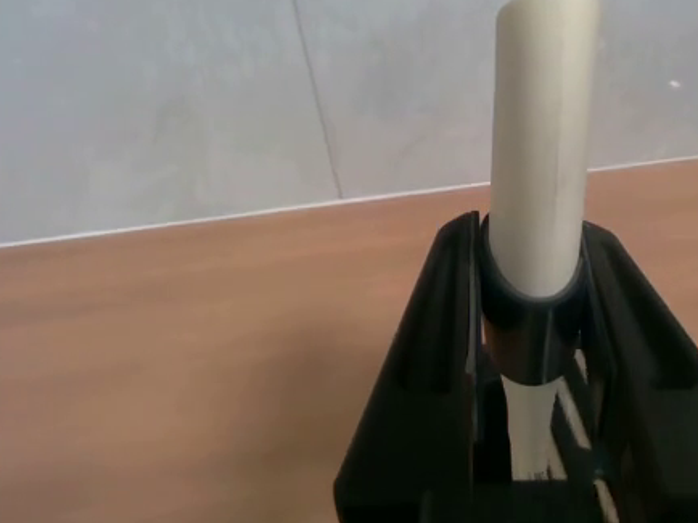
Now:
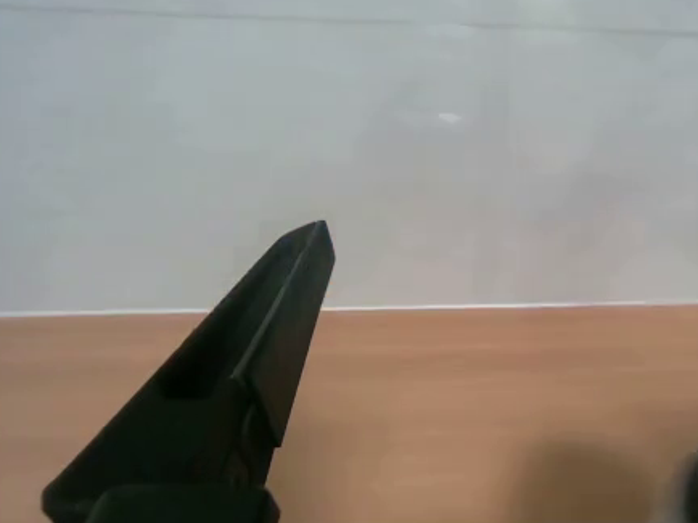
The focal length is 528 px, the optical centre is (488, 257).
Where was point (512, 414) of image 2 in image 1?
[353, 312]
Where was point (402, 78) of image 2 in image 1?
out of view
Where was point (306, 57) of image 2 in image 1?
out of view
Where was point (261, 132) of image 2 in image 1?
out of view
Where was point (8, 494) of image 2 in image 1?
out of view
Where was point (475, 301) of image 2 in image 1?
[331, 188]
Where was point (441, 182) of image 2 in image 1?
[239, 37]
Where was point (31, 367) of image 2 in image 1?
out of view
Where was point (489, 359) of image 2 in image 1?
[338, 252]
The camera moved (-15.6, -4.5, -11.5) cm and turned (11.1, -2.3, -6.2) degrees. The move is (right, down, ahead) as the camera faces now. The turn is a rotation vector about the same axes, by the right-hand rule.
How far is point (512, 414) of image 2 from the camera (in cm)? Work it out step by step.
In image 1: (353, 312)
Lens distortion: small
Without the rotation = (353, 312) rotated by (-11.1, 2.3, 6.2) degrees = (360, 403)
Shift in x = 360 − 512 = -152 px
Pixels from centre = 360 − 488 = -128 px
Depth = (focal length × move right − pixels from centre × move ahead) / shift = (528 × (-15.6) − (-128) × (-11.5)) / (-152) = (-8236.8 − 1472) / (-152) = -9708.8 / (-152) = 63.9 cm
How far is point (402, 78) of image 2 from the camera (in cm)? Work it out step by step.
In image 1: out of view, so can't triangulate
Depth ≈ 63.8 cm
